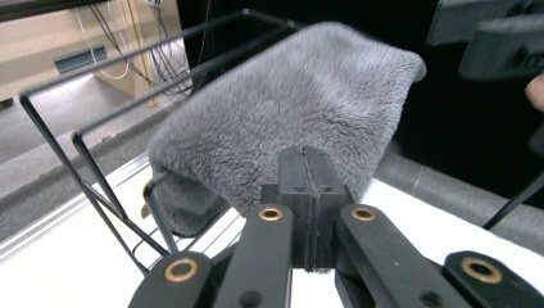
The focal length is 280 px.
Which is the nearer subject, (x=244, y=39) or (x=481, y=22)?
(x=481, y=22)

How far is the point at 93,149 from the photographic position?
1342mm

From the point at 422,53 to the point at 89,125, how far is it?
3.648 feet

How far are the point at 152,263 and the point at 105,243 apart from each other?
86mm

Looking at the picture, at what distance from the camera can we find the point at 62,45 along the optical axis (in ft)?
3.670

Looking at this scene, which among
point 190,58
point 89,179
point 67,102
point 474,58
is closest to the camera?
point 474,58

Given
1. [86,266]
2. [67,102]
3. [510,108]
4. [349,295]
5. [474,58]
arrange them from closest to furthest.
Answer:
[349,295], [474,58], [86,266], [510,108], [67,102]

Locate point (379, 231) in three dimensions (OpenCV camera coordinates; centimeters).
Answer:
(2.4, 1.7, 6.1)

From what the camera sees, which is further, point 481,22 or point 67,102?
point 67,102

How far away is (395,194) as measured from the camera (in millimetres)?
460

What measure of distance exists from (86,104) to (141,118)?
1.160 feet

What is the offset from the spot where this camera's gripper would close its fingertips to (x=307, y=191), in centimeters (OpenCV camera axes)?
(0.0, 0.3, -3.4)

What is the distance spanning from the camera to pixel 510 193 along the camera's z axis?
1.151m

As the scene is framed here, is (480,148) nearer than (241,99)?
No

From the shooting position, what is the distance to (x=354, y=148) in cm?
14.1

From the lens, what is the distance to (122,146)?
137.1cm

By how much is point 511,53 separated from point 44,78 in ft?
4.793

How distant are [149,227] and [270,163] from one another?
328 mm

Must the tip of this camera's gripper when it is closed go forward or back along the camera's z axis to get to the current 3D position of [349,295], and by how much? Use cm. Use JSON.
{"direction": "back", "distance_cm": 4.6}

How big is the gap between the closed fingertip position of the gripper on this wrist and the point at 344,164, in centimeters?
3.4

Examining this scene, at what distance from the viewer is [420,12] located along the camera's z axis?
911mm

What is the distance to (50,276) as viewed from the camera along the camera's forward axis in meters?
0.346

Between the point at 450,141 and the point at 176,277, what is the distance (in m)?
1.334

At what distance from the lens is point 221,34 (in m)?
1.255

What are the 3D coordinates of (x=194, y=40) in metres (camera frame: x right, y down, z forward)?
(-0.360, -0.524, 1.277)

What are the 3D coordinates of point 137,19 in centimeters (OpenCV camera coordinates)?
(-64.4, -64.3, 132.2)

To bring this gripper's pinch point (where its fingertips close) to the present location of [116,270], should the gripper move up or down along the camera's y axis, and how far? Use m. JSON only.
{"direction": "down", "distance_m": 0.136}
